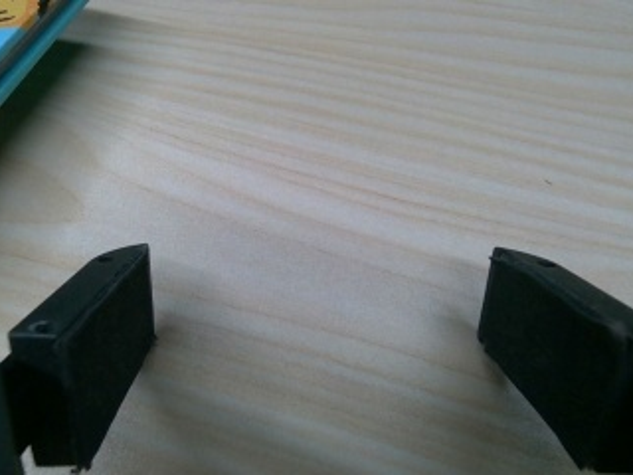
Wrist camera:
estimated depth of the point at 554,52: 0.16 meters.
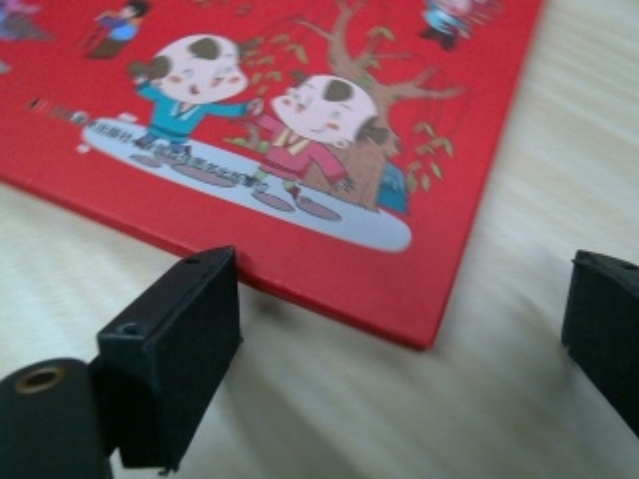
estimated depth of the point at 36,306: 0.11 meters.
